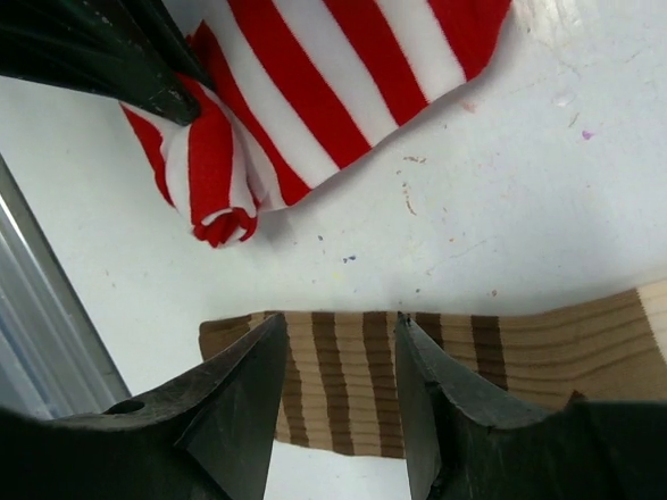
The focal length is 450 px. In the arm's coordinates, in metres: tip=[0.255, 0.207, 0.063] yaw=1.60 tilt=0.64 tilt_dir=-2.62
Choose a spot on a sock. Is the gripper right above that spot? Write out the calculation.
Sock: pixel (634, 343)
Spot straight below the gripper: (384, 275)
Error right in the image ≈ 0.098 m
Error up in the image ≈ -0.014 m
Image right, in the arm's axes = (cos(yaw), sin(yaw)) = (cos(1.60), sin(1.60)) = (-0.029, 1.000)
Image up, in the arm's axes = (-sin(yaw), cos(yaw)) = (-1.000, -0.029)
Move = error right * image right + error up * image up = 0.098 * (-0.029, 1.000) + (-0.014) * (-1.000, -0.029) = (0.011, 0.098) m
Target = tip + move = (0.255, 0.207) + (0.011, 0.098) = (0.266, 0.305) m
Length of the move = sqrt(0.011^2 + 0.098^2) = 0.099 m
Lined up (within 0.02 m)? 0.099 >= 0.02, so no
